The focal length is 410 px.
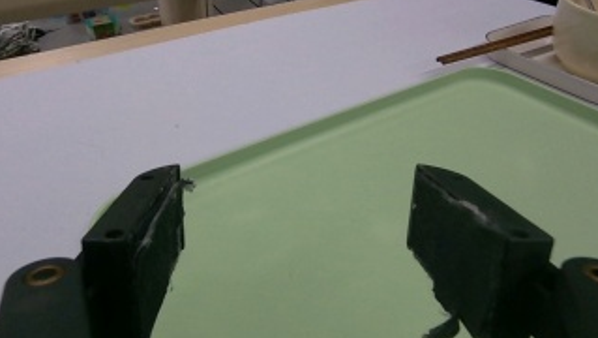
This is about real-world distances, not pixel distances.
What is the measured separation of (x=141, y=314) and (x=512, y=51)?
17.40 inches

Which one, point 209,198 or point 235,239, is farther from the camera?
point 209,198

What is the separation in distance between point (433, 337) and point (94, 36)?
2.116 m

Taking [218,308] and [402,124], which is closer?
[218,308]

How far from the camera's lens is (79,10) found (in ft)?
4.404

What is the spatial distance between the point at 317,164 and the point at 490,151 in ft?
0.423

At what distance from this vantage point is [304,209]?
0.250 meters

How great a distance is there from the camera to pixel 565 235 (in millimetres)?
249

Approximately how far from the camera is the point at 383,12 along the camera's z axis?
1.764 feet

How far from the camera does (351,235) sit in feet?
0.775

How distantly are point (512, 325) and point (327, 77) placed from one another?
33.4cm

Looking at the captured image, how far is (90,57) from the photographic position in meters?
0.433

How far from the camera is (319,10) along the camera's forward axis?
1.745 ft

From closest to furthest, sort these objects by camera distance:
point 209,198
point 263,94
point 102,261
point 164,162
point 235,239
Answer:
point 102,261 → point 235,239 → point 209,198 → point 164,162 → point 263,94

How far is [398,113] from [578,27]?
7.01 inches

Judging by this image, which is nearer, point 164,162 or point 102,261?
point 102,261

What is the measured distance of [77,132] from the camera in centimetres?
30.0

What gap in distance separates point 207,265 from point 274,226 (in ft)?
0.151

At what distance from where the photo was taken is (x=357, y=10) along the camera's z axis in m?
0.538

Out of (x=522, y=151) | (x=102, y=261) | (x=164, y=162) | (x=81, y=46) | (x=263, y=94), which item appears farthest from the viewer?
(x=81, y=46)

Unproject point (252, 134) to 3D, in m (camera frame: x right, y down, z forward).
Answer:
(-0.037, -0.027, 0.311)

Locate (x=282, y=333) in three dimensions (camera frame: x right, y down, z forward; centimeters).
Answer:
(-0.8, 7.6, 18.9)

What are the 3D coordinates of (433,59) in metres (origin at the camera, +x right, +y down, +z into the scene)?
(0.139, -0.114, 0.434)
